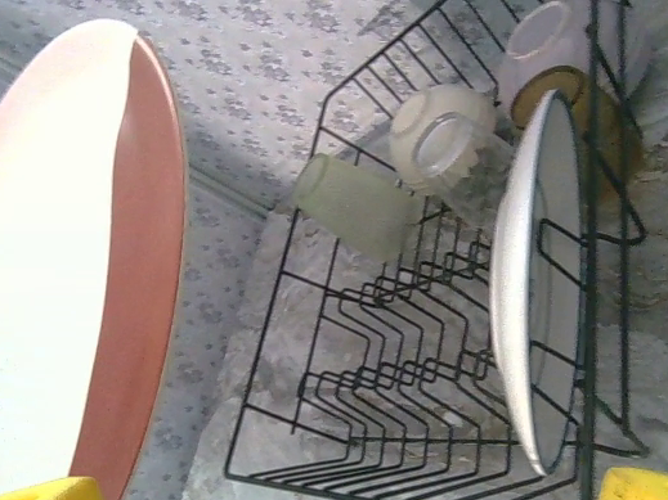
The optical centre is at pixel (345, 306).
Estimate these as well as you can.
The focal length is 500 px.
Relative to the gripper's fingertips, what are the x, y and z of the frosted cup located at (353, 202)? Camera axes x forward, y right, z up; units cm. (39.5, 0.7, 13.7)
